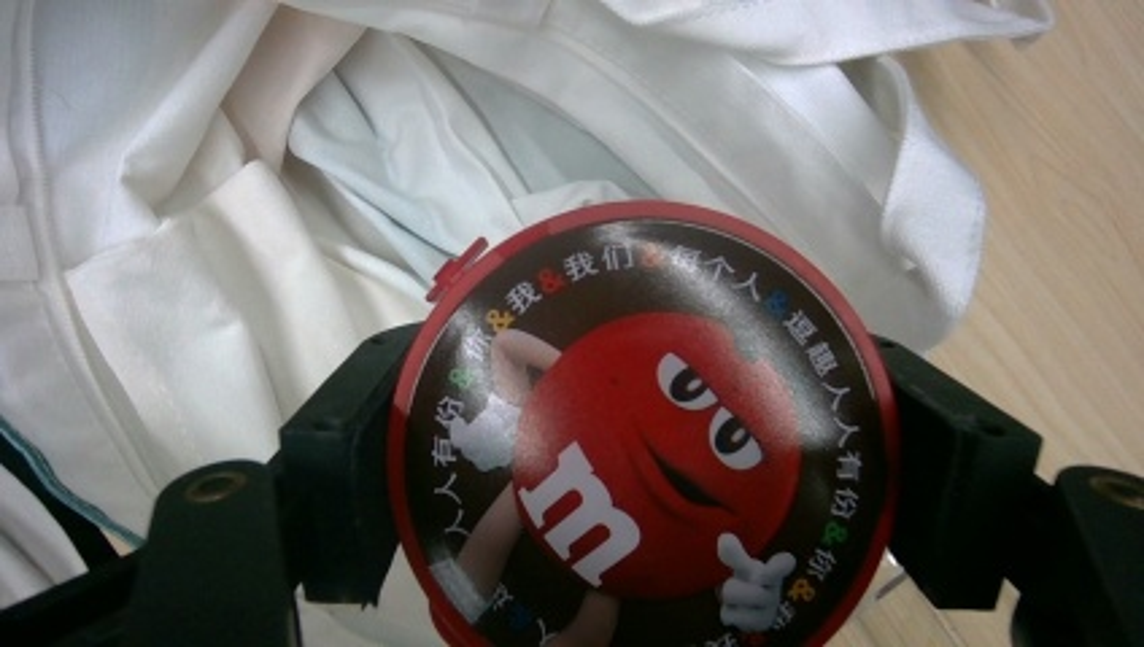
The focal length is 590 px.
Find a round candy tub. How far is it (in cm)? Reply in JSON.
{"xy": [643, 427], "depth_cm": 6.7}
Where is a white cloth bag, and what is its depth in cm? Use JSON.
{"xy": [203, 230], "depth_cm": 20.9}
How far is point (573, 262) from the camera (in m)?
0.07
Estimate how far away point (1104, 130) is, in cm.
27.9
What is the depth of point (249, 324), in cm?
20.6
